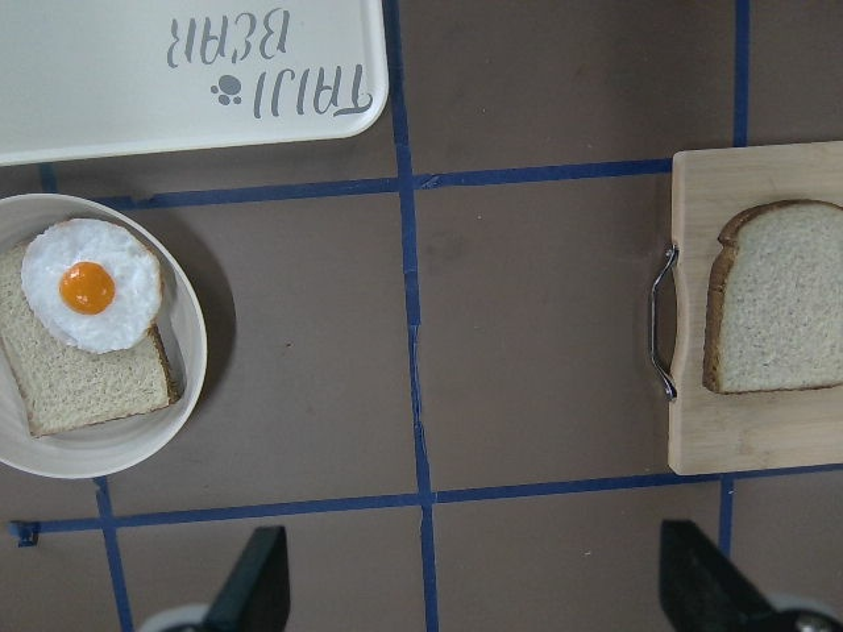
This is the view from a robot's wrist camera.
Question: The plate at x=107, y=448, relative to the gripper: left side or right side?
Answer: left

Question: How far does the hand need to go straight ahead to be even with the plate at x=107, y=448? Measure in centimeters. No need to be exact. Write numbers in words.
Answer: twenty-seven centimetres

